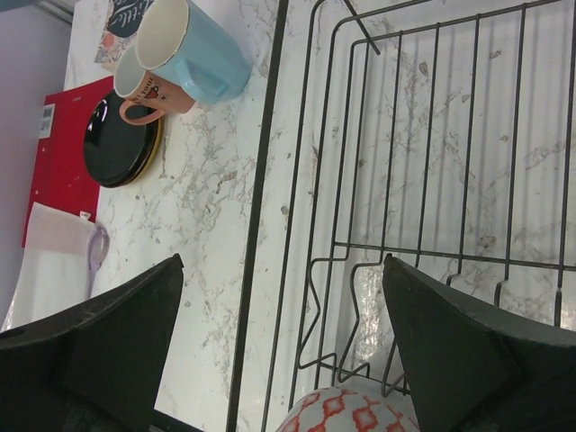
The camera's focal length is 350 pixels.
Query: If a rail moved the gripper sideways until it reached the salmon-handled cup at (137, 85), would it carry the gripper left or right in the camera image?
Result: left
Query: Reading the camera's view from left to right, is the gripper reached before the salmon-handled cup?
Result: no
